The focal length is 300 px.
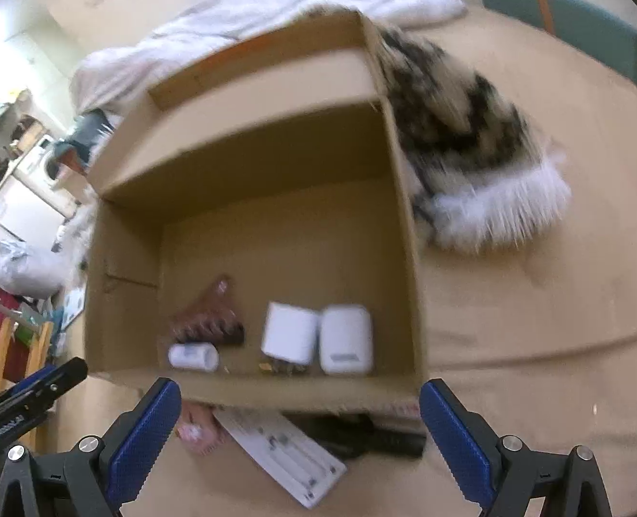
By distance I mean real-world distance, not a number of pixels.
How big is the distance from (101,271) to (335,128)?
25.1cm

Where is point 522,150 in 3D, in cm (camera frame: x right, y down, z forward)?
(18.4, -10.5, 20.8)

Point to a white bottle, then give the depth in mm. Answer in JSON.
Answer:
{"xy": [193, 356], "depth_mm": 250}

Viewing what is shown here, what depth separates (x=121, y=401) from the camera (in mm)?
268

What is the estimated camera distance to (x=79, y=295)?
1264 mm

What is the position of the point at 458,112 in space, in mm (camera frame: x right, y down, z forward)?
(132, -142, 234)

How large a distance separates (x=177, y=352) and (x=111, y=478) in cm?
23.2

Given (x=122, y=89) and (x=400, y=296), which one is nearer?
(x=400, y=296)

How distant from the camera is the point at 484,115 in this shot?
0.225 m

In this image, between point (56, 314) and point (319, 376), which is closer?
point (319, 376)

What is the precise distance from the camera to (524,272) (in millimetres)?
222

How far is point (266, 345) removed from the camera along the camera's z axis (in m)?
0.231

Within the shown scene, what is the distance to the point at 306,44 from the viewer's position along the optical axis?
0.274m

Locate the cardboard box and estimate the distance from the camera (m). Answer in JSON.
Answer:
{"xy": [113, 312], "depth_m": 0.243}

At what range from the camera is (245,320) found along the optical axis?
26.9 centimetres

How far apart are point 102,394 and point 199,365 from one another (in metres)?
0.194

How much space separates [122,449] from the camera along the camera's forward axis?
5.6 centimetres

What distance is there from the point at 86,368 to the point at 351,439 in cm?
21.3

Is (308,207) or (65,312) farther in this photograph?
(65,312)
